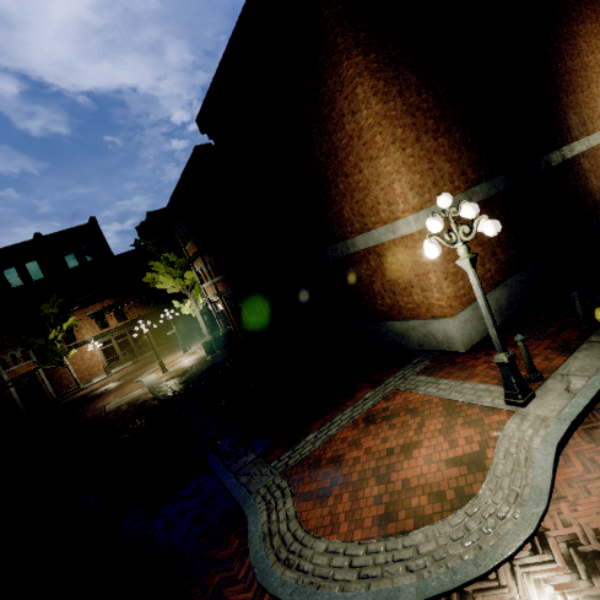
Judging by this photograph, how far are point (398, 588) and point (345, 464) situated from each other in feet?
8.70

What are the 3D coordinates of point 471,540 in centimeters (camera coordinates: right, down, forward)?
(201, 279, 451)

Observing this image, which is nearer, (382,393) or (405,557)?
(405,557)

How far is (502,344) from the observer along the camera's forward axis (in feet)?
20.3

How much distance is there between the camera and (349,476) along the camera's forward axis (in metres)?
6.67

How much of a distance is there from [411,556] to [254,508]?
3118 mm

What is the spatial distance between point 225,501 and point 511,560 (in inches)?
214

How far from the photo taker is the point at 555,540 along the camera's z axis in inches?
160

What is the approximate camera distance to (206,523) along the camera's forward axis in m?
7.50

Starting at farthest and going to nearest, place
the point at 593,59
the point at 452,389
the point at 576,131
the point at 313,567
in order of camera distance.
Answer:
the point at 593,59 → the point at 576,131 → the point at 452,389 → the point at 313,567

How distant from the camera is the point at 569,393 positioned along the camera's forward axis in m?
5.97

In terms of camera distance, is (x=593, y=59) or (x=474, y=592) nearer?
(x=474, y=592)

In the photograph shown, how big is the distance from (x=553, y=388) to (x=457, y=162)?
20.2ft

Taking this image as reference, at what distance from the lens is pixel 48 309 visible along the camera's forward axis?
37432mm

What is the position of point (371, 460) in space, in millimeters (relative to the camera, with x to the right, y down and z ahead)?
(1248, 2748, 6760)

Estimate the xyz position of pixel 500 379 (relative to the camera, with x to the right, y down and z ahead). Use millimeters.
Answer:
(3880, 1535, 7342)

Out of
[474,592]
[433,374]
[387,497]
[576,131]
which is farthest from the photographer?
[576,131]

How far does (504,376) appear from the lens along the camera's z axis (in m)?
6.30

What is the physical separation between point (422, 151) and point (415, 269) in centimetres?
289

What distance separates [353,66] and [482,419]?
778 centimetres

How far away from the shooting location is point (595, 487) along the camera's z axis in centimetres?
442

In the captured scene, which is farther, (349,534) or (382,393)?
(382,393)

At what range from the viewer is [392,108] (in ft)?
29.4
